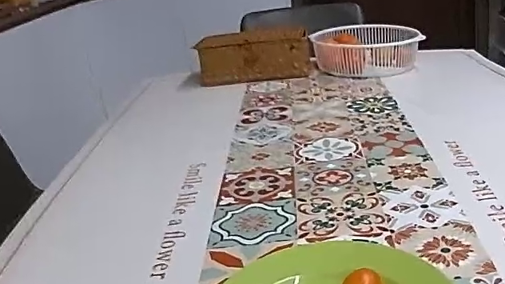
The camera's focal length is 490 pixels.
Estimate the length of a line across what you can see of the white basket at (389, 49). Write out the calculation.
Real size ≈ 23.5 cm
Opposite edges: (313, 51), (416, 51)
Apparent size = 416 - 313 = 103 px
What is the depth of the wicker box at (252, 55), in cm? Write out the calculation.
Real size ≈ 25.1 cm
Opposite edges: (199, 60), (308, 50)
Apparent size = √((308 - 199)² + (60 - 50)²) = 109 px
Distance from the camera = focal length × real size / apparent size = 490 × 25.1 / 109 = 112.8 cm
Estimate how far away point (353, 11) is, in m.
1.35
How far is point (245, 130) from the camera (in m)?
0.84
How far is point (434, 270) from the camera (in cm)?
42.6
